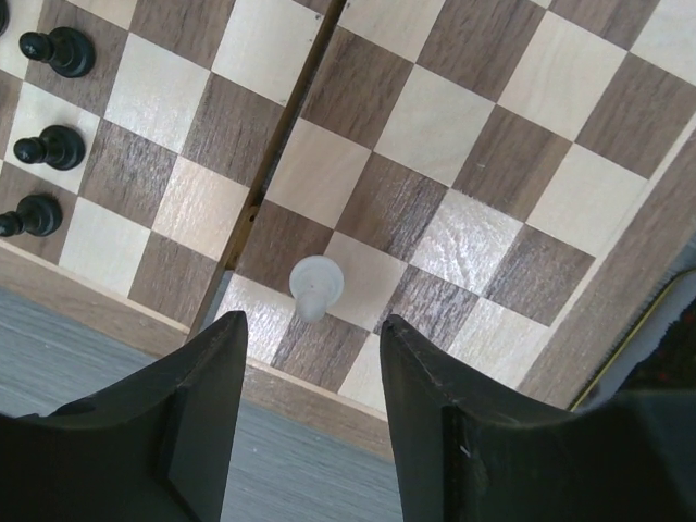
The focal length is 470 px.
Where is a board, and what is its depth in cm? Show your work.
Position in the image: (502, 113)
Edge pixels: (325, 50), (613, 245)
Apparent span = √((613 − 325)² + (245 − 50)²) = 348 px
True span ≈ 12.1 cm
Distance from the camera = focal length × true span ÷ apparent span = 470 × 12.1 ÷ 348 = 16.3 cm
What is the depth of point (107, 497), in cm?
5.7
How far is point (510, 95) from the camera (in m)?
0.15
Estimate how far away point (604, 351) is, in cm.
17.9
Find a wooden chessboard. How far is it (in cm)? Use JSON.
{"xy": [611, 100], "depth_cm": 15.2}
